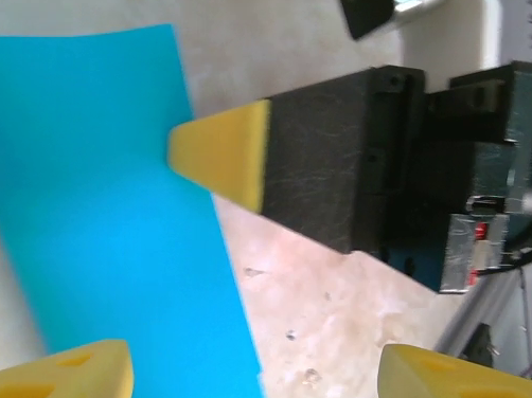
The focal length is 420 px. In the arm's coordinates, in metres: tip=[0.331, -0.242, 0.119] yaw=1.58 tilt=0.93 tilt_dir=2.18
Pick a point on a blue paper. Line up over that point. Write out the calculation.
Blue paper: at (63, 119)
Going straight down, the gripper lands at: (62, 298)
Gap right in the picture ≈ -0.002 m
Gap up in the picture ≈ 0.070 m
Picture right, in the arm's axes = (cos(yaw), sin(yaw)) = (cos(1.58), sin(1.58)) = (-0.009, 1.000)
Picture up, in the arm's axes = (-sin(yaw), cos(yaw)) = (-1.000, -0.009)
Move = gap right × picture right + gap up × picture up = -0.002 × (-0.009, 1.000) + 0.070 × (-1.000, -0.009) = (-0.070, -0.003) m
New position = tip + move = (0.331, -0.242) + (-0.070, -0.003) = (0.261, -0.245) m
Length of the move = √((-0.070)² + (-0.003)²) = 0.070 m
Lined up before moving (within 0.02 m)? 0.070 ≥ 0.02, so no
